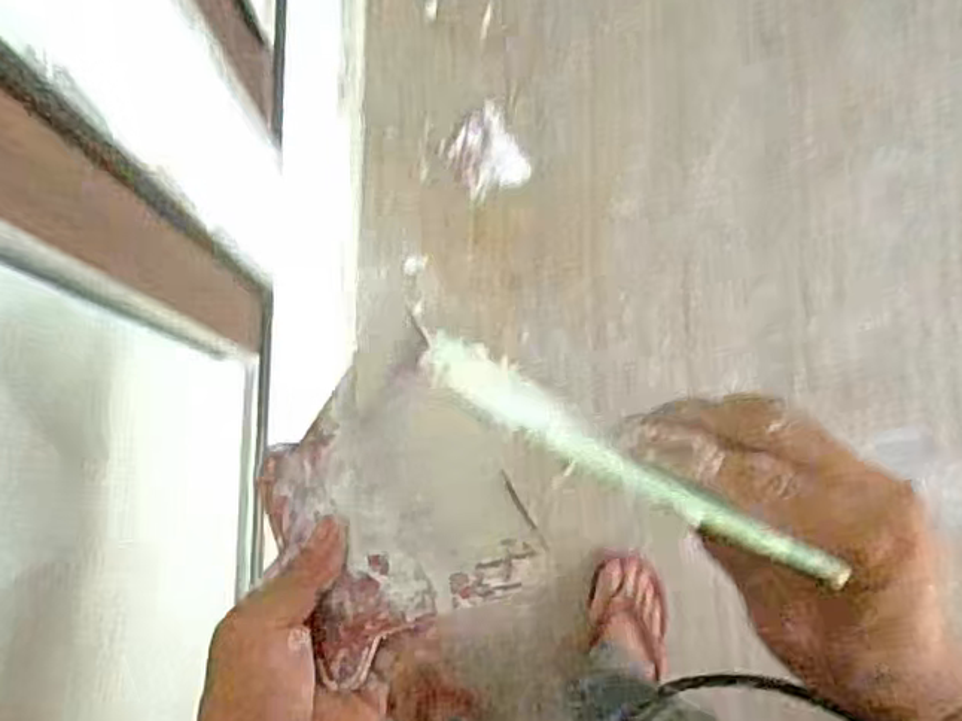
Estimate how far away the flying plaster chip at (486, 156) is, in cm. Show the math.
Endpoints: (470, 111), (515, 188)
Actual span ~ 11.6 cm
Apparent span = sqrt((515 - 470)**2 + (188 - 111)**2) = 89 px
Focal length ~ 920 px
Distance from the camera = focal length * actual span / apparent span = 920 * 11.6 / 89 = 119.9 cm
